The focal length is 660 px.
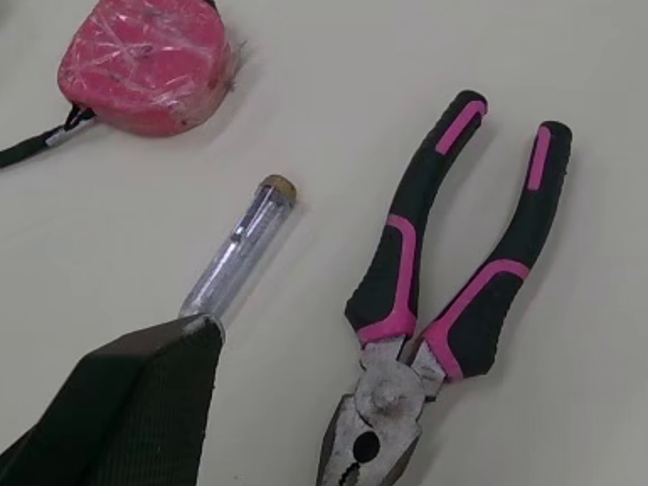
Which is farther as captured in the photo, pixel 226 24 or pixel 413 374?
pixel 226 24

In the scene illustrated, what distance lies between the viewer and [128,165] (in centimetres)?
25.0

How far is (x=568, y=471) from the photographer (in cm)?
19.2

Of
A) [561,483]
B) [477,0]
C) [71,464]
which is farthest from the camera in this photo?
[477,0]

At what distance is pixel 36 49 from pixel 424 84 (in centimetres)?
15.1

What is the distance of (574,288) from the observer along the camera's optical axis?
0.21 m

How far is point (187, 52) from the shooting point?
0.813ft

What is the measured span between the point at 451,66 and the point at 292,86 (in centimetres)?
6.1

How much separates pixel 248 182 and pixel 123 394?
17.4 centimetres

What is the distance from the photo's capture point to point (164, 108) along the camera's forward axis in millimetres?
243

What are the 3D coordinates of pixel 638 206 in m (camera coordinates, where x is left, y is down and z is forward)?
(-0.108, -0.013, 0.217)

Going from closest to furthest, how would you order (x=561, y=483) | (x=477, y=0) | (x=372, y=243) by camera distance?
(x=561, y=483) < (x=372, y=243) < (x=477, y=0)

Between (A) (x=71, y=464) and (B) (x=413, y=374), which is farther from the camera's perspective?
(B) (x=413, y=374)

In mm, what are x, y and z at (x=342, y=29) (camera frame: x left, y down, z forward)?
(-8, -83, 261)

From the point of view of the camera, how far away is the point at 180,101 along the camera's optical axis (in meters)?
0.25

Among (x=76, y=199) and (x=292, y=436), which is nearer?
(x=292, y=436)

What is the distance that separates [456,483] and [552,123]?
0.403 ft

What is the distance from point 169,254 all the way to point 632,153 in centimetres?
16.6

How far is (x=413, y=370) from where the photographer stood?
19.9 cm

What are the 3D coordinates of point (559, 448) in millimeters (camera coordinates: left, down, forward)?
(-73, 64, 194)

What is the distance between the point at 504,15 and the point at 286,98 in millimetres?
90

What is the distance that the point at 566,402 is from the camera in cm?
19.9

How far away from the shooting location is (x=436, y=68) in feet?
0.81
